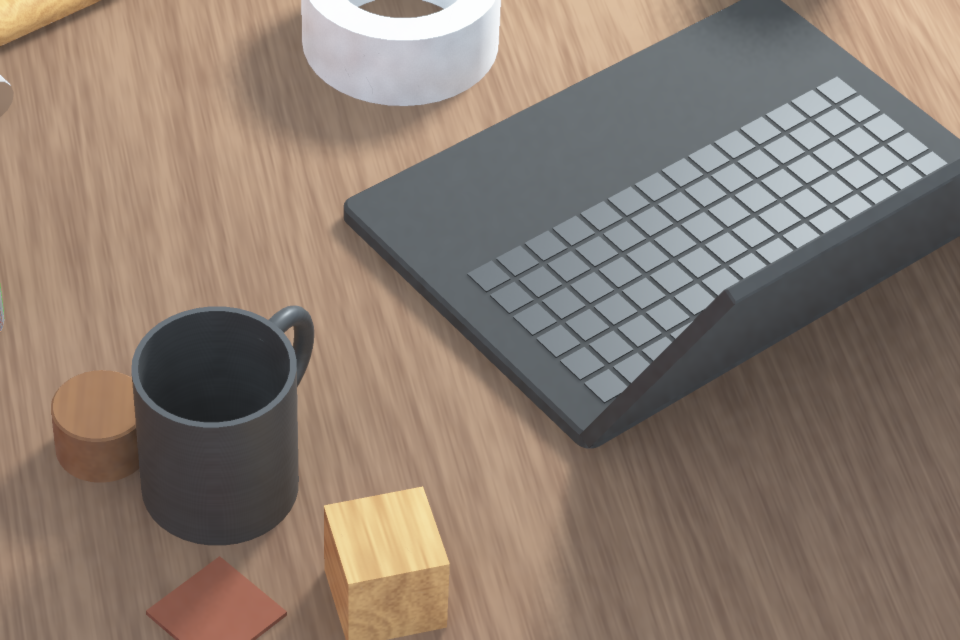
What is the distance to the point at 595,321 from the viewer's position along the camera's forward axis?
1401 millimetres

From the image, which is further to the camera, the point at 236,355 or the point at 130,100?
the point at 130,100

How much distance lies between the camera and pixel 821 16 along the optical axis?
159.4 centimetres

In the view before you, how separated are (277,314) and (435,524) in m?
0.133

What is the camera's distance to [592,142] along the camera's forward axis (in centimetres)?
149.5

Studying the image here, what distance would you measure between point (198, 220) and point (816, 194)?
33.1 centimetres

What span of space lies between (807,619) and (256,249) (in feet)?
1.182

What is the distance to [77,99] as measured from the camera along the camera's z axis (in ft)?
4.993

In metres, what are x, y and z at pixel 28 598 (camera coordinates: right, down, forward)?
(-0.211, 0.130, 1.282)

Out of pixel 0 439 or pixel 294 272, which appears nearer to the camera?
pixel 0 439

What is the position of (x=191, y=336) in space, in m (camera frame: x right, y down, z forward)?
(-0.137, 0.008, 1.305)

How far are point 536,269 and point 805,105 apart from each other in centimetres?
20.1

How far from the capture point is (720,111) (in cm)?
151.6

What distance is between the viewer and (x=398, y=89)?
1519 millimetres

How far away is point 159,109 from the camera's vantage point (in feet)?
4.982

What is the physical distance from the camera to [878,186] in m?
1.477

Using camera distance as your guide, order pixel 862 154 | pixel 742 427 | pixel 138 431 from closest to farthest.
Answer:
1. pixel 138 431
2. pixel 742 427
3. pixel 862 154
